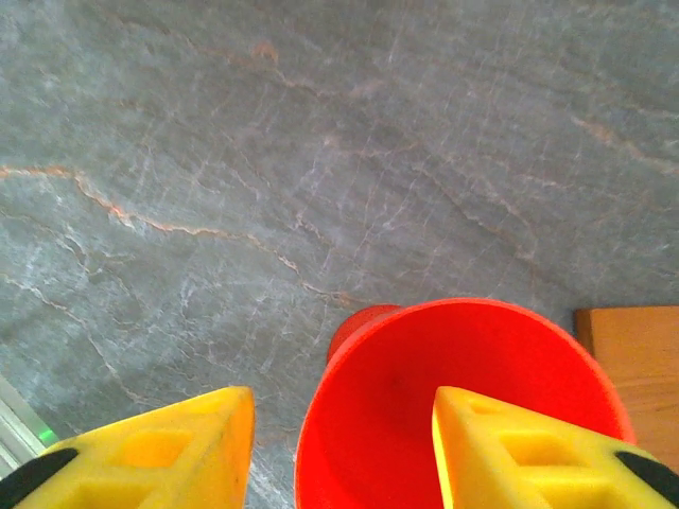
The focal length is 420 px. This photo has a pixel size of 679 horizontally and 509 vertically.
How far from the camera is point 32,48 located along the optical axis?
28.8 centimetres

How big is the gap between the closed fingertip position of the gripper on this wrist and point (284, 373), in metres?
0.178

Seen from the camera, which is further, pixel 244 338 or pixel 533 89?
pixel 533 89

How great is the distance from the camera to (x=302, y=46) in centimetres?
28.9

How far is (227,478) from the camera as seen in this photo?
75 mm

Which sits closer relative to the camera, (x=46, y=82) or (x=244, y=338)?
(x=244, y=338)

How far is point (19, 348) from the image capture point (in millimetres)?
263

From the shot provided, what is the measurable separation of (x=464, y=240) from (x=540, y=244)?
5.1 centimetres

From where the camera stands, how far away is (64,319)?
26.5cm

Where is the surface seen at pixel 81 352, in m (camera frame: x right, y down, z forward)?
(-0.168, 0.065, 0.263)

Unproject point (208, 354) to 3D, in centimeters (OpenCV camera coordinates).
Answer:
(-8.6, 6.6, 26.3)

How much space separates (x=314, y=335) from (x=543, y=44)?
25.7cm

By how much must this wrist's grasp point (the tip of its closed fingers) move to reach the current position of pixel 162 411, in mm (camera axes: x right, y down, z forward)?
(-35, -5, -15)

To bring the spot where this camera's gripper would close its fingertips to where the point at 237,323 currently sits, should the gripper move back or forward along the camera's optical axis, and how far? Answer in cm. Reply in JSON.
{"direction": "forward", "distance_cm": 17.2}

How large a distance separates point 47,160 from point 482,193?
11.58 inches

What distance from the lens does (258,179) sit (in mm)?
277

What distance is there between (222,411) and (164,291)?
0.212 metres

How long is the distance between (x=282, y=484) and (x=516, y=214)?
0.228 meters

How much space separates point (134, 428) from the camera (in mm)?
71

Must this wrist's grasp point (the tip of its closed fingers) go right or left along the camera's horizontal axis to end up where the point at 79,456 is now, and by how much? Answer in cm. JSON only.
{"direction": "left", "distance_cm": 4.1}

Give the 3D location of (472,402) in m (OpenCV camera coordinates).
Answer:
(0.025, 0.030, 0.082)

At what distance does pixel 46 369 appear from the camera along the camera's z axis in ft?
0.858

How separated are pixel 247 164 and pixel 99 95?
116 millimetres

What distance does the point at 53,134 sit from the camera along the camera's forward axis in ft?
0.920
